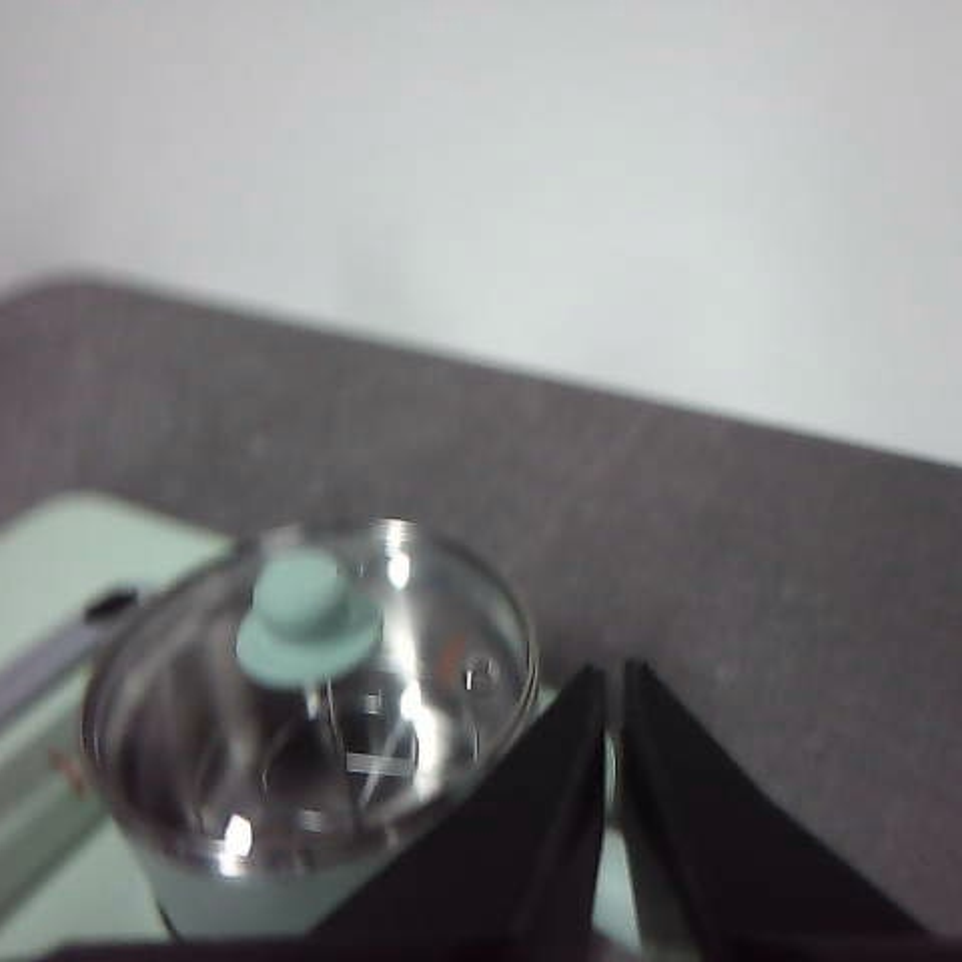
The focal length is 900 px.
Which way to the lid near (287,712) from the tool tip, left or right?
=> I'm going with left.
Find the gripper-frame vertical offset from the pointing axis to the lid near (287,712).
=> It's 144 mm down in the gripper's frame.
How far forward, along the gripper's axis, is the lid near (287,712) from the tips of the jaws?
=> Looks like 197 mm.
